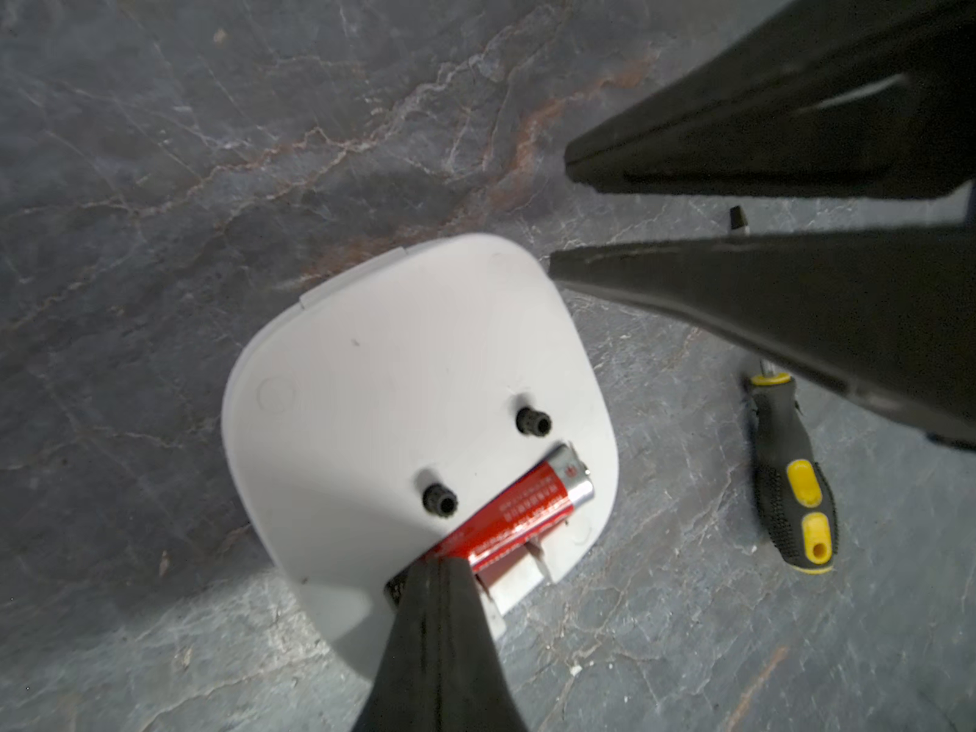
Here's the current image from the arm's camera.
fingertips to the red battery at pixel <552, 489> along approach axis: 1.3 cm.
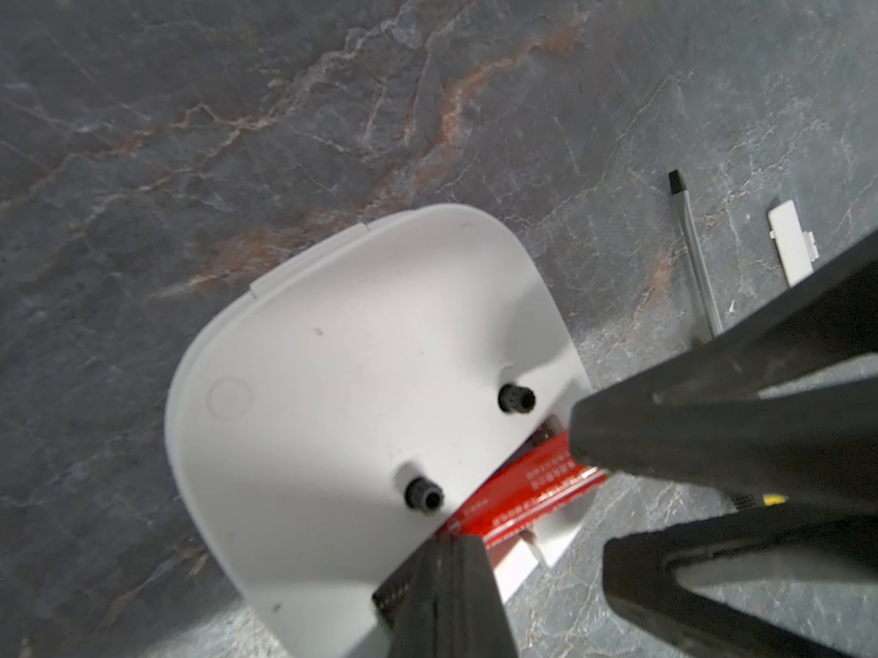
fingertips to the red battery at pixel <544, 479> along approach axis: 1.4 cm.
